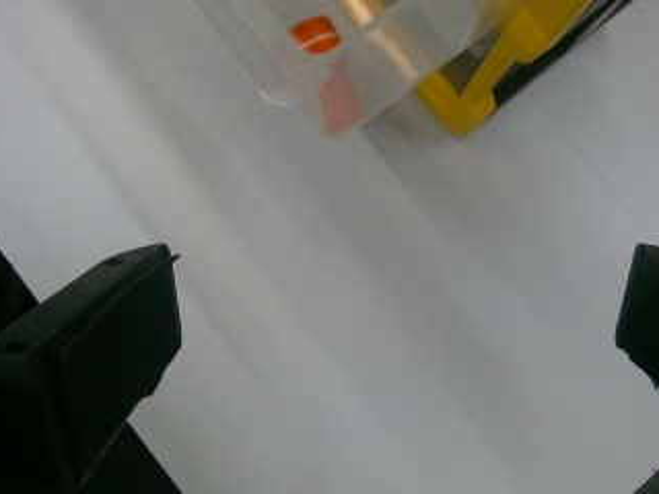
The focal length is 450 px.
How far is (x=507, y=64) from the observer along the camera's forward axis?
200 mm

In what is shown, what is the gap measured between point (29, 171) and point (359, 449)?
280 millimetres

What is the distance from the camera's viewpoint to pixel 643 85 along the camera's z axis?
0.303 meters

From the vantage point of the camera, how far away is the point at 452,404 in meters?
0.293

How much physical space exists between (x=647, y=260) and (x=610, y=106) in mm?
284

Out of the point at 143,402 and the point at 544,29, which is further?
the point at 143,402

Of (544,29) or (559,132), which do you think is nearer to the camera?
(544,29)

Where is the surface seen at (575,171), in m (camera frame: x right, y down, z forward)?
(0.171, -0.052, 0.299)

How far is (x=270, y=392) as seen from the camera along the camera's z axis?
0.960 ft

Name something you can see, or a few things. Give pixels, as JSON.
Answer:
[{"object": "drawer", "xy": [357, 52]}]

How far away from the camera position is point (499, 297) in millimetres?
296

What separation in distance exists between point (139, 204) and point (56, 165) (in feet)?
0.194

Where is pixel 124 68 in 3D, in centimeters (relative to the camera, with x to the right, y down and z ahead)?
(-13.6, -11.9, 30.7)

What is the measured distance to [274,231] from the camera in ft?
0.983

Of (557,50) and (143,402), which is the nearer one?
(557,50)

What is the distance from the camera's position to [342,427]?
291 mm

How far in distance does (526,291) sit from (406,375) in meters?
0.099

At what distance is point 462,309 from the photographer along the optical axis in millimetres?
296
